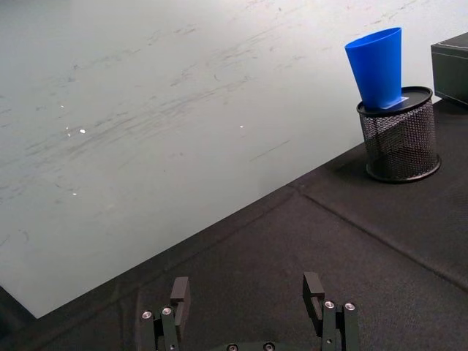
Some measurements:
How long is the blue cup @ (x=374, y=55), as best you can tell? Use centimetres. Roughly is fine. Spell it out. nine centimetres
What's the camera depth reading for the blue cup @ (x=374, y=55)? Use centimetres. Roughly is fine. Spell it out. thirty-two centimetres
